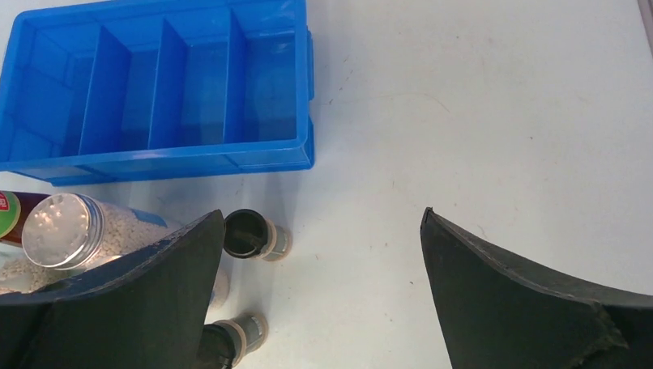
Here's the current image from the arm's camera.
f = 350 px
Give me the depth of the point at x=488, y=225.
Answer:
0.368 meters
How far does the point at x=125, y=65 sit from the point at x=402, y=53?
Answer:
0.361 meters
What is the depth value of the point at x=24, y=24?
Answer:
0.406 meters
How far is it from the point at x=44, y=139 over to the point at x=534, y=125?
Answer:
0.580 meters
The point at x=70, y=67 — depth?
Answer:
0.468 meters
